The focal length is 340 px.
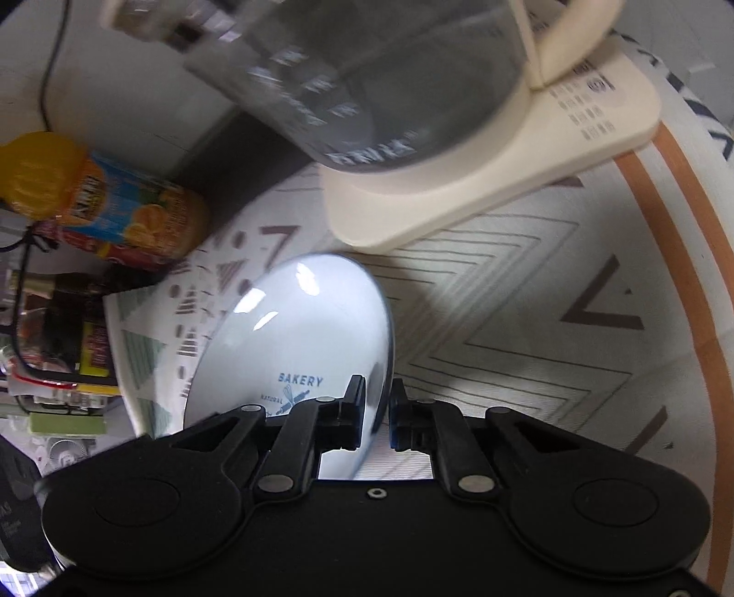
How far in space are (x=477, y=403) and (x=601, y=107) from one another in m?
0.165

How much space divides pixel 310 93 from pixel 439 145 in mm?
60

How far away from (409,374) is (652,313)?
0.423ft

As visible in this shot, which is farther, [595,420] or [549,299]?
[549,299]

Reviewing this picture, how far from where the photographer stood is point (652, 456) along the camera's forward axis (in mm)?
106

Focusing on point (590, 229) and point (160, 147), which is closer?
point (590, 229)

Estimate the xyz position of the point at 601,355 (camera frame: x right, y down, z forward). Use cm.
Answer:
(10.3, 2.4, 13.1)

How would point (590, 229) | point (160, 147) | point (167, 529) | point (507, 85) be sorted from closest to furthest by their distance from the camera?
point (167, 529), point (507, 85), point (590, 229), point (160, 147)

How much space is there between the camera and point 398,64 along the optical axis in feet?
0.310

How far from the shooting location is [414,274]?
0.188 m

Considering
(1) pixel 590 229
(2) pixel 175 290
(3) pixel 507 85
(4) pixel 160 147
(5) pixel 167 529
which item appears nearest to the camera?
(5) pixel 167 529

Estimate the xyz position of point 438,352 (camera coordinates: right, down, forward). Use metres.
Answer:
(0.032, 0.025, 0.173)

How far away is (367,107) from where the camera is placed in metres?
0.109

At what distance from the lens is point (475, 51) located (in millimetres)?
99

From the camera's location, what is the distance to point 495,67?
0.361 ft

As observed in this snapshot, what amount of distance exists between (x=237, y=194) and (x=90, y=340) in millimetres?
249

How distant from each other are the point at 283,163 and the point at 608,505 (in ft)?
0.968

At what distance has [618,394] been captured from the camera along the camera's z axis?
0.402 feet

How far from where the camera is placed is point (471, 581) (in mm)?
34

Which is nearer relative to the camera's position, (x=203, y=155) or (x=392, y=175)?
(x=392, y=175)

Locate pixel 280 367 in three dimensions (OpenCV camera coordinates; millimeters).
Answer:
(-55, 37, 190)

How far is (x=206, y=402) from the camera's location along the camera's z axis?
0.620 ft

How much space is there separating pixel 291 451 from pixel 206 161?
1.084 ft
